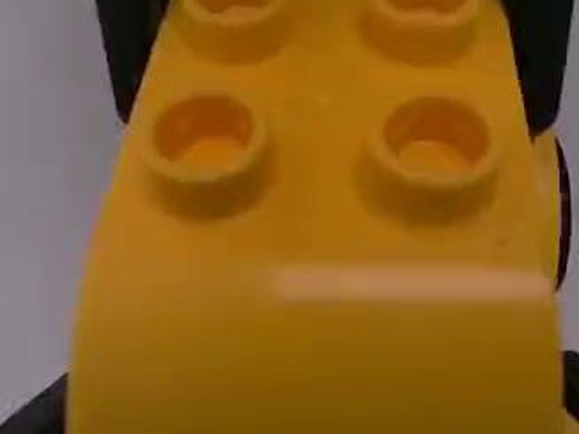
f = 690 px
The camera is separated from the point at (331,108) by 6.2 centimetres.
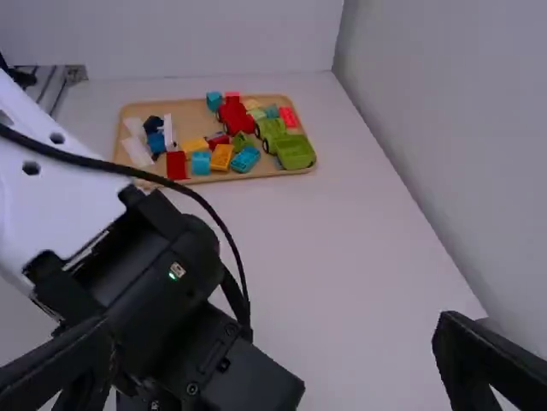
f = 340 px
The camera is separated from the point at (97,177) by 15.3 centimetres.
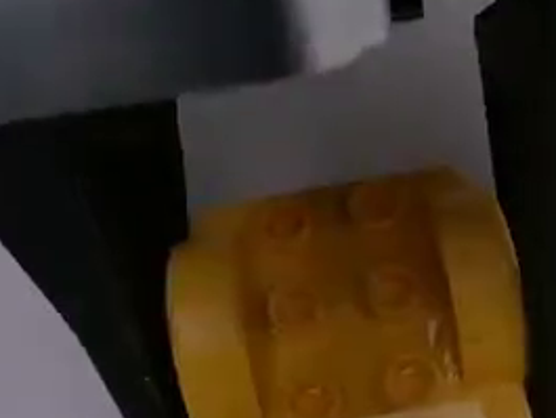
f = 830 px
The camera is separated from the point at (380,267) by 12.7 centimetres.
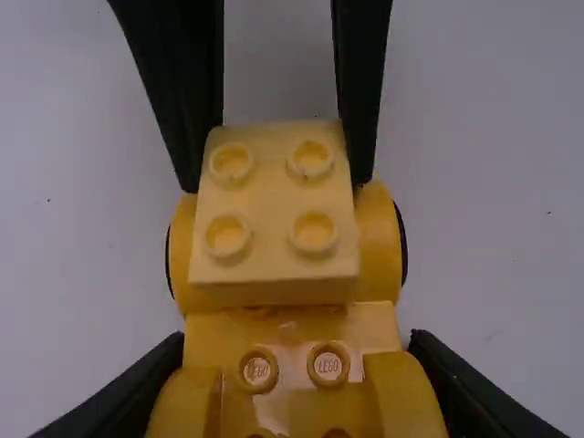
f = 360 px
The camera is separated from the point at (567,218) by 12.0 centimetres.
